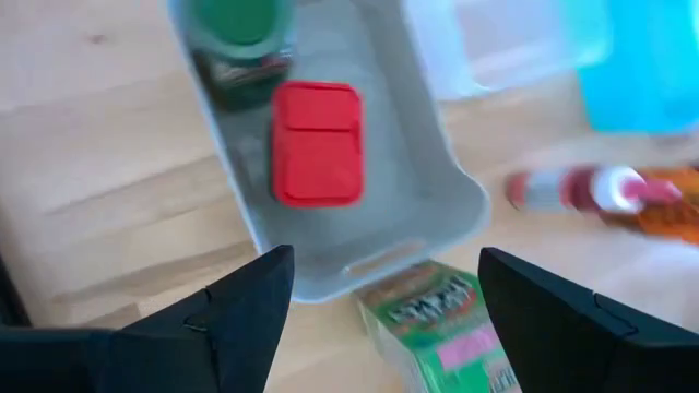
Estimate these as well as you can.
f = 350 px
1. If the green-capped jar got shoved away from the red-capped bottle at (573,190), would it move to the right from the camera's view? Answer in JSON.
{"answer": "no"}
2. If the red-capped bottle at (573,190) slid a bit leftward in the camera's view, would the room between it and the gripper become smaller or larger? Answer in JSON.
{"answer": "smaller"}
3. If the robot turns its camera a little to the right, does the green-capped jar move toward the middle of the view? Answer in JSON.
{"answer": "no"}
